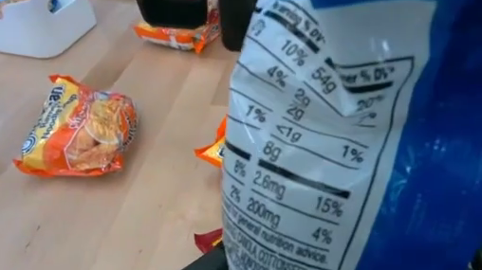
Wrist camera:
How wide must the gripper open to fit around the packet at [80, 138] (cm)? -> 9.2 centimeters
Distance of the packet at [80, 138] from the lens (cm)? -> 30.4 centimeters
